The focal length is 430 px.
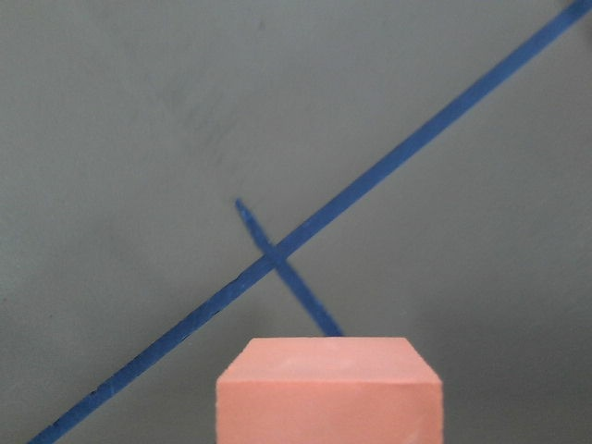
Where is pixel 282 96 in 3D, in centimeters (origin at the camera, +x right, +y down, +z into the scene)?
(-0.8, -7.5, 25.3)

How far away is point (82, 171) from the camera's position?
10.05 inches

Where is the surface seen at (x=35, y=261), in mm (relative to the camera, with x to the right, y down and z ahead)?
(-155, 22, 256)

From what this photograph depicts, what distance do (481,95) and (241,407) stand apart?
0.719 feet

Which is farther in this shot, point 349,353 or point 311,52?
point 311,52

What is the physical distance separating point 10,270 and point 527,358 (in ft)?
1.009

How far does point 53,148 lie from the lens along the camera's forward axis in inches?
10.08

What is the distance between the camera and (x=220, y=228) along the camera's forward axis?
0.829 ft

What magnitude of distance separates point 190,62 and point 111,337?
16.9cm

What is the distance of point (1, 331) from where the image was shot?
0.839ft

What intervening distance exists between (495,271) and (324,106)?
0.451ft

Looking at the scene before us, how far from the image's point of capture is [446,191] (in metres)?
0.249

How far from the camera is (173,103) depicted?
0.835 ft

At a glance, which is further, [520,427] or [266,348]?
[520,427]

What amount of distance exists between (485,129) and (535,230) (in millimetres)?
65

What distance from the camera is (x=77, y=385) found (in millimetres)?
254

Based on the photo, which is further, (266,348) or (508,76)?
(508,76)

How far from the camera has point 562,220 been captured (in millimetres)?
247

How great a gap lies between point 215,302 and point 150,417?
0.254ft

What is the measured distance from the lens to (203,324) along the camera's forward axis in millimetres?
252

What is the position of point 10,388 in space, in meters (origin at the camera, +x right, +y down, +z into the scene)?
(-0.171, 0.098, 0.255)
